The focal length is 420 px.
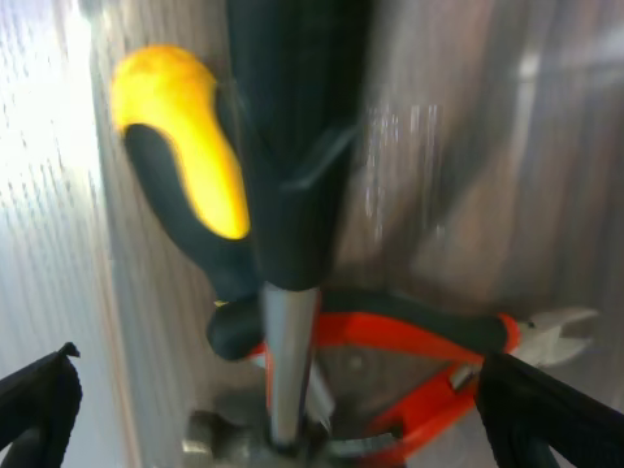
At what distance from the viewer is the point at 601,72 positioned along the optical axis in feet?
0.381

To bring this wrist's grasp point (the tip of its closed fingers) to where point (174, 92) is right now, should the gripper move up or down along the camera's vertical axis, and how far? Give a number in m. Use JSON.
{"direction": "up", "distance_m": 0.067}

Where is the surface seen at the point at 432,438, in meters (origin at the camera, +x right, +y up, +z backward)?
(0.040, -0.068, -0.145)

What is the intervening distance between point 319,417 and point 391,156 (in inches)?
3.35

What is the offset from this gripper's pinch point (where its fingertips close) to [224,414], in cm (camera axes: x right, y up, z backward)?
(-2.2, -2.8, -4.9)

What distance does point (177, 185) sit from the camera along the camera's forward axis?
0.098 metres

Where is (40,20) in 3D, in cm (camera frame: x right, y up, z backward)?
(-7.3, 5.8, -10.7)

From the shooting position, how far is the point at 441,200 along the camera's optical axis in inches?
4.91

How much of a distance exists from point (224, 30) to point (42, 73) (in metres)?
0.053

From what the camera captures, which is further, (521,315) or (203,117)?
(521,315)

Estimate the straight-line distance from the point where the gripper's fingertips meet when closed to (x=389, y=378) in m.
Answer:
0.057

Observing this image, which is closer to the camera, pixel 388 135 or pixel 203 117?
pixel 203 117

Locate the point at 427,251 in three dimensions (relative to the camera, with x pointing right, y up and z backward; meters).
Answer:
(0.034, -0.005, -0.129)

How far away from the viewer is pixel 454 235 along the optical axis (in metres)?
0.128

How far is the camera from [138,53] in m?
0.110

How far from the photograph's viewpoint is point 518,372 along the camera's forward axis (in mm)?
86

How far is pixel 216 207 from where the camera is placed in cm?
9.9

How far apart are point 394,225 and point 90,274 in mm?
96

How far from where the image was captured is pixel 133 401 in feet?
0.466

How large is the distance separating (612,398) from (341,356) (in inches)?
3.47

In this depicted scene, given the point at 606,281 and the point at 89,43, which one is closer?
the point at 89,43

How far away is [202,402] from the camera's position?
0.142 m

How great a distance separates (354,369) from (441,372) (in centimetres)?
2.7

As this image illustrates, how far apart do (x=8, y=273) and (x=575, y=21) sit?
179 mm

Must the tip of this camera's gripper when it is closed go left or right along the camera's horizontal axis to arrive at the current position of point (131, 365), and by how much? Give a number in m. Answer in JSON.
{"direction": "left", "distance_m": 0.052}
